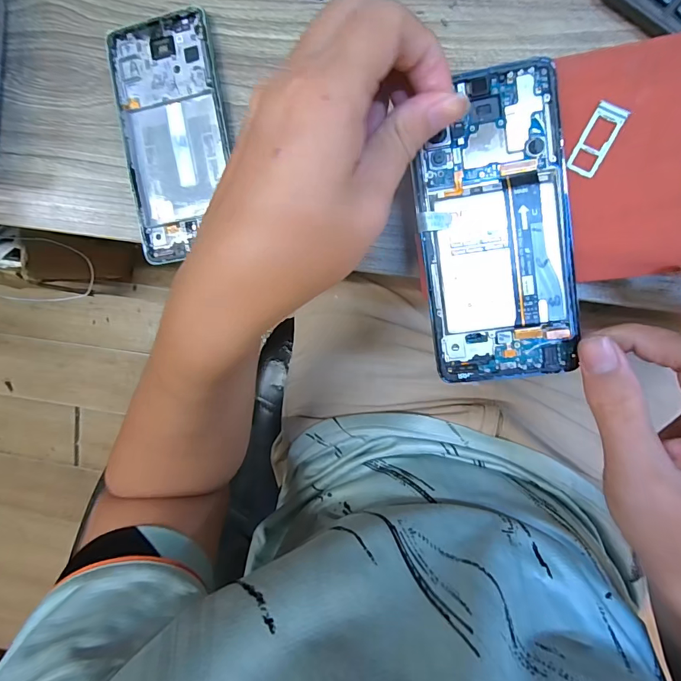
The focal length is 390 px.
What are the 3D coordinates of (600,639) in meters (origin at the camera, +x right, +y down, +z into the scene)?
(0.176, 0.200, 0.277)

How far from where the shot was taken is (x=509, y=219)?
19.7 cm

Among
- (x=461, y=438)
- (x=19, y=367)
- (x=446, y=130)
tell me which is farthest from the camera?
(x=19, y=367)

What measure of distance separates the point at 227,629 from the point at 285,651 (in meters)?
0.03

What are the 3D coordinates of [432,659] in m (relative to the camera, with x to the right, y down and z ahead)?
(0.048, 0.162, 0.214)

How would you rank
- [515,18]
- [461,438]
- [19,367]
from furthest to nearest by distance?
[19,367] > [461,438] > [515,18]

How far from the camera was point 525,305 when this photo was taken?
20.3cm

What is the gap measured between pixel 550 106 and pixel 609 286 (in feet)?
0.39

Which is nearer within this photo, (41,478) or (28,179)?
(28,179)

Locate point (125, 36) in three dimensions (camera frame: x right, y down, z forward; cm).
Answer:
(-14.4, -20.4, 25.4)

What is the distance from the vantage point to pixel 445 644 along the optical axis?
220 mm

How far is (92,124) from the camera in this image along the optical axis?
0.27 meters

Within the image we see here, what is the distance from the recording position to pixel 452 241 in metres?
0.20

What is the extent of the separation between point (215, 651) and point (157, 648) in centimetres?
2.6

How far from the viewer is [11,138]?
0.934 feet

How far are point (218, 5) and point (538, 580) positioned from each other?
0.45m

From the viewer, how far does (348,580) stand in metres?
0.25

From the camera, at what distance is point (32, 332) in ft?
3.82

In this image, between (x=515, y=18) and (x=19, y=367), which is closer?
(x=515, y=18)

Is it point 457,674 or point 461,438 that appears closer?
point 457,674

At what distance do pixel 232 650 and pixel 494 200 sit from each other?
25.5 centimetres

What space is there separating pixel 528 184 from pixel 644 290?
11.1 centimetres

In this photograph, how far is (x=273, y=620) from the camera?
215 mm
